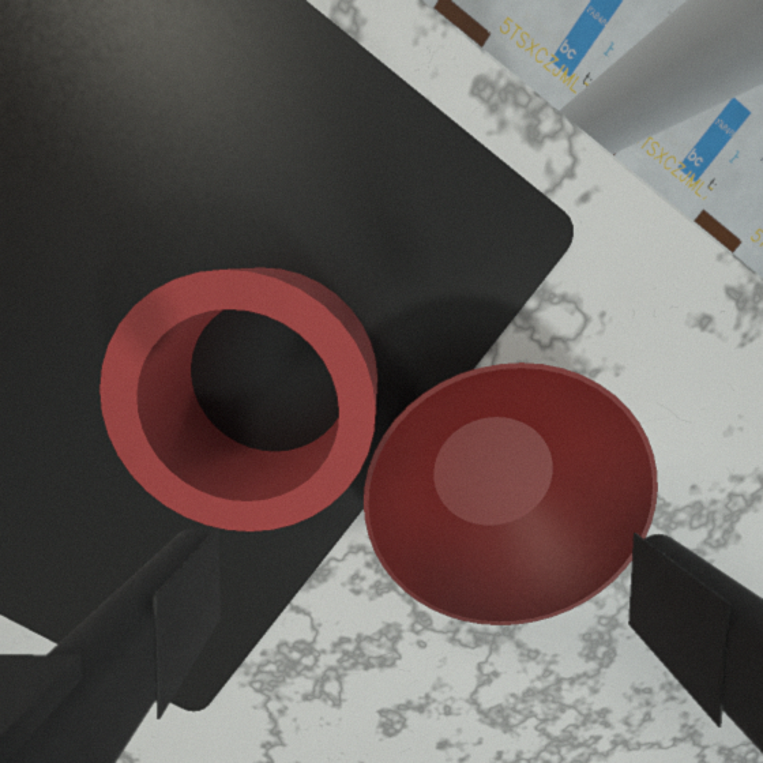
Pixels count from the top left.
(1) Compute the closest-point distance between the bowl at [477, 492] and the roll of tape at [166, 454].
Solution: 4 millimetres
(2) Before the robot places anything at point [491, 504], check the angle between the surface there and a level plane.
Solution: 0°
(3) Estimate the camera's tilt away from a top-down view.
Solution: 15°
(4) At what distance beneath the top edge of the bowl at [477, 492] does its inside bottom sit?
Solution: 30 millimetres
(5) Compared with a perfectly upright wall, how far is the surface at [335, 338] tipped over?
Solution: 90°
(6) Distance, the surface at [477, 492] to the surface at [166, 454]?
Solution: 143 millimetres
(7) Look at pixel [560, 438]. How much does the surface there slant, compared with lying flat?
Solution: 41°
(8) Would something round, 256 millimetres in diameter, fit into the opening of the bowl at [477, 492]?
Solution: no
